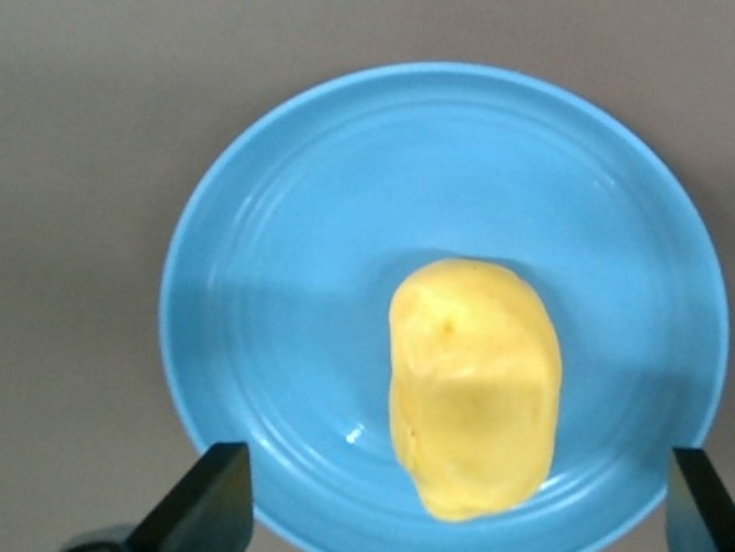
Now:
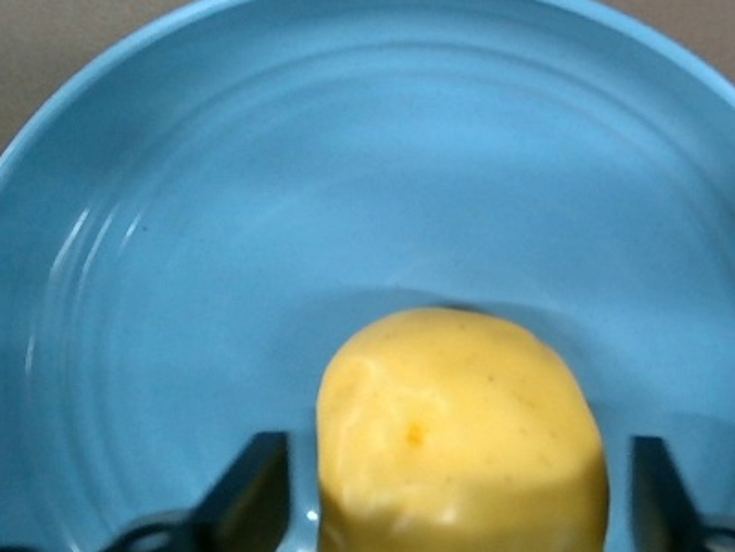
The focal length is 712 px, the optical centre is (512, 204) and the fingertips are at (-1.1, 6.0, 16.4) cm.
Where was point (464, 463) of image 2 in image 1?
[475, 341]
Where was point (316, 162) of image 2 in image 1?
[384, 171]
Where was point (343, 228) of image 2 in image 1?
[401, 210]
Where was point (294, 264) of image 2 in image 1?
[371, 233]
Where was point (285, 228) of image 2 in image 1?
[366, 210]
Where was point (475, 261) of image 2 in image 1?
[482, 231]
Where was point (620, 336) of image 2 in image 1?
[570, 276]
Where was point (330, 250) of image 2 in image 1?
[394, 224]
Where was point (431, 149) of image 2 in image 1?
[455, 163]
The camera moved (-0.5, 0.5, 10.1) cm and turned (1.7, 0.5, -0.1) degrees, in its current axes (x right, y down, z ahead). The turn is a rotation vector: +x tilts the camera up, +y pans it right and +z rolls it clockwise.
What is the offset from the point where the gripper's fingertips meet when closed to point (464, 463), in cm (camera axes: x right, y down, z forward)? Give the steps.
In image 1: (475, 341)
Lens distortion: small
Without the rotation = (475, 341) rotated by (-1.7, -0.5, 0.1) degrees = (468, 363)
Shift in y = 363 − 463 = -100 px
Pixels from centre = 363 − 204 = 159 px
Depth = (focal length × move down − pixels from centre × move ahead) ÷ shift = (712 × 0.5 − 159 × 10.1) ÷ (-100) = (356 − 1605.9) ÷ (-100) = -1249.9 ÷ (-100) = 12.5 cm
Right of the camera = (x − centre x) × depth ÷ focal length = (464 − 512) × 12.5 ÷ 712 = -0.8 cm
Down from the camera = (y − centre y) × depth ÷ focal length = (463 − 204) × 12.5 ÷ 712 = 4.5 cm
From the fingertips = (right, down, depth) − fingertips = (-0.8, 4.5, 12.5) − (-1.1, 6.0, 16.4) = (0.3, -1.5, -3.9) cm
If I closed now, would that point be between the fingertips? no
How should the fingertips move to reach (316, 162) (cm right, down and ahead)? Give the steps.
In image 1: (384, 171)
Lens distortion: small
Without the rotation = (384, 171) rotated by (-1.7, -0.5, 0.1) degrees = (378, 192)
Shift in x = 378 − 316 = 62 px
Pixels from centre = 378 − 512 = -134 px
Depth = (focal length × move right − pixels from centre × move ahead) ÷ shift = (712 × (-0.5) − (-134) × 10.1) ÷ 62 = (-356 − (-1353.4)) ÷ 62 = 997.4 ÷ 62 = 16.1 cm
Right of the camera = (x − centre x) × depth ÷ focal length = (316 − 512) × 16.1 ÷ 712 = -4.4 cm
Down from the camera = (y − centre y) × depth ÷ focal length = (162 − 204) × 16.1 ÷ 712 = -0.9 cm
From the fingertips = (right, down, depth) − fingertips = (-4.4, -0.9, 16.1) − (-1.1, 6.0, 16.4) = (-3.3, -6.9, -0.3) cm
If I closed now, would that point be between the fingertips? no
